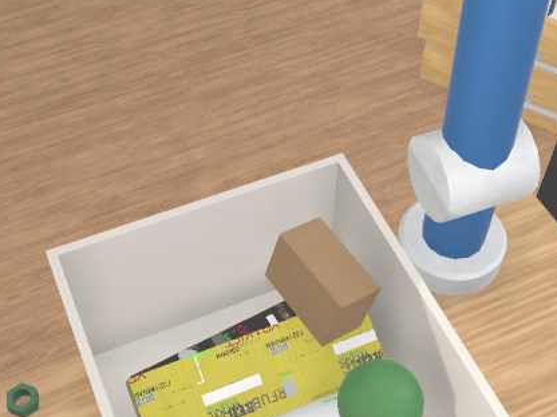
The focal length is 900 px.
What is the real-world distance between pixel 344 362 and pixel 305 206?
14.2 centimetres

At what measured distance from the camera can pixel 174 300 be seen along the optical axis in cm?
82.4

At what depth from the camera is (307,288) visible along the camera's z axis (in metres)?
0.724

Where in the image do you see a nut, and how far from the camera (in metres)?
(19, 393), 0.811 metres

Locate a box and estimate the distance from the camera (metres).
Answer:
(322,281), 0.708 metres

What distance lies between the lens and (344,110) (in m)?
1.870

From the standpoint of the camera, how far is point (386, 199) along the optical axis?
5.663 feet

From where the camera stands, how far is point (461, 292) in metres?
0.876

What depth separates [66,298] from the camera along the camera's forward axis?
0.682 m

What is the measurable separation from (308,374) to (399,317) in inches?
3.52

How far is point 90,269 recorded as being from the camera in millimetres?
737

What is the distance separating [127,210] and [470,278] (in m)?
0.970

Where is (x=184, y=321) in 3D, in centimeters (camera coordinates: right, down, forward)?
(-9.0, 10.8, 85.8)

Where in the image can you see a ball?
(380,402)

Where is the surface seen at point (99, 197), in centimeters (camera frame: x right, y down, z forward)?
(-34.3, -2.2, 172.6)

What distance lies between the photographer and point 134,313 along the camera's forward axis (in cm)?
81.3
